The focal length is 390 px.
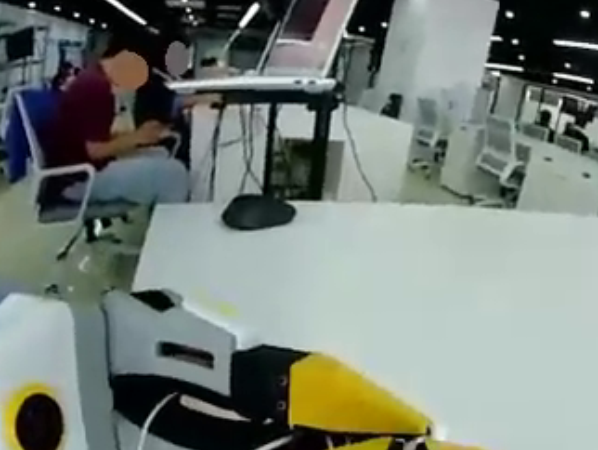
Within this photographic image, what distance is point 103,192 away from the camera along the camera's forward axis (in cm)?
155.7

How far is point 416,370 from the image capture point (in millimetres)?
268

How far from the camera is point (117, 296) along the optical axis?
0.479 feet

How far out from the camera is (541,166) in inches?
99.37

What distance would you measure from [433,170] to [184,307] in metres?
4.267

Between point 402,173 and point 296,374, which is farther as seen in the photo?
point 402,173

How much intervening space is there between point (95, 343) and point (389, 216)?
1.697ft

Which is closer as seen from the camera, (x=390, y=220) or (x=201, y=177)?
(x=390, y=220)

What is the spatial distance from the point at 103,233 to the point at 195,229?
202.8 centimetres

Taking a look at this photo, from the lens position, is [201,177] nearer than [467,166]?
Yes

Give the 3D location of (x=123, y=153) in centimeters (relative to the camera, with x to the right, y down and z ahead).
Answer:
(-82.5, -33.8, 167.2)

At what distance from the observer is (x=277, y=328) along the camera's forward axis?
31.2cm

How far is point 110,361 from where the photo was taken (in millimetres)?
140

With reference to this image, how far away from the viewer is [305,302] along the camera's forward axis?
352mm

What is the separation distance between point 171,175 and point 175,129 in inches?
14.22

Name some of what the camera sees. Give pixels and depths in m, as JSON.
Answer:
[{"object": "white desktop", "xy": [597, 348], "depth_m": 0.288}]

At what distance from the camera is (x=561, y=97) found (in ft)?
12.880

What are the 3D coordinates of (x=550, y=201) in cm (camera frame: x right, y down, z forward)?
(177.0, -21.0, 239.4)
